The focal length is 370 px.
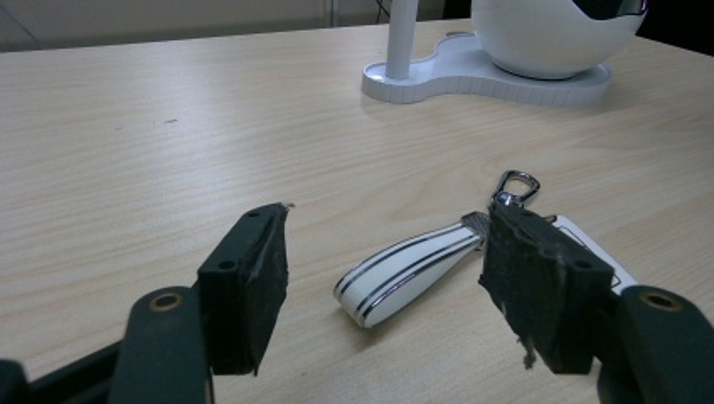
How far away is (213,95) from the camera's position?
295 mm

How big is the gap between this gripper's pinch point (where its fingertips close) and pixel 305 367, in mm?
60

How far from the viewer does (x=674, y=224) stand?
19.9 cm

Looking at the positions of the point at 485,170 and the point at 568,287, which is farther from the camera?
the point at 485,170

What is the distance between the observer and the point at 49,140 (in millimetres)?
231

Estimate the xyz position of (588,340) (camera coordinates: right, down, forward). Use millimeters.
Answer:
(44, 26, 69)

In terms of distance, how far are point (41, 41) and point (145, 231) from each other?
1.505m

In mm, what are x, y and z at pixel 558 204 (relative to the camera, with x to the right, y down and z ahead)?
(114, 1, 207)

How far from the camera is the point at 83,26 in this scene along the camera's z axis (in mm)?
1228

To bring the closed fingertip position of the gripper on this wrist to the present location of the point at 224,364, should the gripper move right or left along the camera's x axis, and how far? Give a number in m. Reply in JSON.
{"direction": "left", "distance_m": 0.036}

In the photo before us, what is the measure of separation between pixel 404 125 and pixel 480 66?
0.398 ft

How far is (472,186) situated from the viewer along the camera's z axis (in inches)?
8.52

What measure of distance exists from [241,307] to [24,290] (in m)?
0.137

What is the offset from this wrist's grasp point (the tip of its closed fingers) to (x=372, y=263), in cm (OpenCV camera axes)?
(-0.3, 1.7, 3.2)

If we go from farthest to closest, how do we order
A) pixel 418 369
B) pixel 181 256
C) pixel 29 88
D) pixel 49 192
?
1. pixel 29 88
2. pixel 49 192
3. pixel 181 256
4. pixel 418 369

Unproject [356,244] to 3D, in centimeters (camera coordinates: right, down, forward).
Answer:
(0.0, 2.0, 17.6)

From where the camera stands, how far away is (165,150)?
229 millimetres

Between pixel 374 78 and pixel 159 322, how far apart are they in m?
0.270

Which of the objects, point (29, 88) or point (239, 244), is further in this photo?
point (29, 88)

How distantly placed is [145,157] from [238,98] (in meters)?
0.095

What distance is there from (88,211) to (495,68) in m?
0.328

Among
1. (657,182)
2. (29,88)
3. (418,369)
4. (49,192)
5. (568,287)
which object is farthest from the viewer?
(29,88)

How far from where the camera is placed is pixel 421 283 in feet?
0.493

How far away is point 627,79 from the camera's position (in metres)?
0.368

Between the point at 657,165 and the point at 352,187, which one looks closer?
the point at 352,187

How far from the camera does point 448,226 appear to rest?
17.5 centimetres

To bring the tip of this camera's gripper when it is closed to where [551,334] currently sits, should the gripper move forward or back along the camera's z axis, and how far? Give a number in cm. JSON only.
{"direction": "back", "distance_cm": 4.2}
